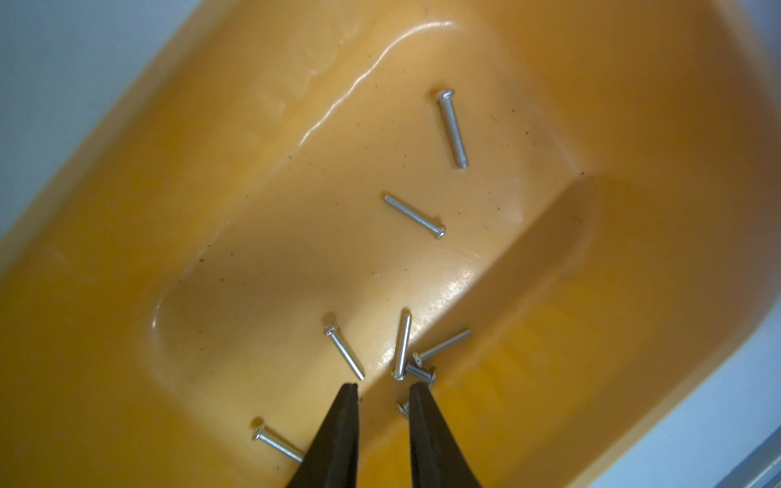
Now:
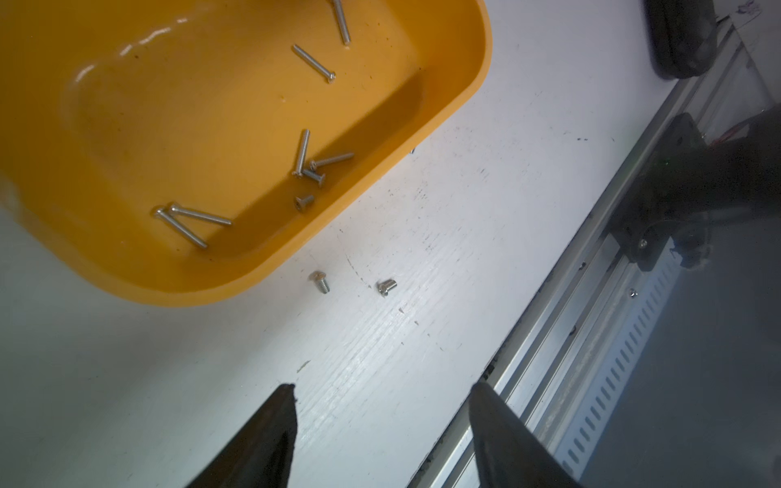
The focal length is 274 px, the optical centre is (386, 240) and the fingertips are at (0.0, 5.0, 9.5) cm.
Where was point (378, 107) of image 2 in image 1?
[510, 253]
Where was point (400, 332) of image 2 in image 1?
out of view
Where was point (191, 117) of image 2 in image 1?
[270, 321]
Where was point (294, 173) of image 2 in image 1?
[394, 376]
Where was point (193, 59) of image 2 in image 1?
[262, 249]
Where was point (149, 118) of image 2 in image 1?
[228, 331]
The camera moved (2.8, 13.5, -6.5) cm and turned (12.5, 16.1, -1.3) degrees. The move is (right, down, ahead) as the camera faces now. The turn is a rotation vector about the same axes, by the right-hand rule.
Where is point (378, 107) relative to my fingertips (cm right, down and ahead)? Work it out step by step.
Match in image 1: (510, 253)
Lens distortion: small
Without the rotation = (510, 253) rotated by (-12.5, -16.1, 1.3) degrees = (427, 313)
Parallax in y = 313 - 107 = 206 px
Pixels from centre = 313 - 240 = 73 px
Depth = (focal length * move down - pixels from centre * move ahead) / parallax = (274 * 13.5 - 73 * (-6.5)) / 206 = (3699 - (-474.5)) / 206 = 4173.5 / 206 = 20.3 cm
Right of the camera ~ -0.5 cm
Down from the camera ~ -9.2 cm
Offset = (right, down, depth) - fingertips = (-0.5, -9.2, 20.3) - (0.0, 5.0, 9.5) = (-0.5, -14.2, 10.8) cm
Between the fingers? no
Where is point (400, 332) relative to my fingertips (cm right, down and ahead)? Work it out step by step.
Match in image 1: out of view, so can't triangulate
Depth ~ 21.0 cm
Right of the camera ~ 1.1 cm
Down from the camera ~ 6.6 cm
Offset = (right, down, depth) - fingertips = (1.1, 6.6, 21.0) - (0.0, 5.0, 9.5) = (1.1, 1.6, 11.5) cm
Between the fingers? no
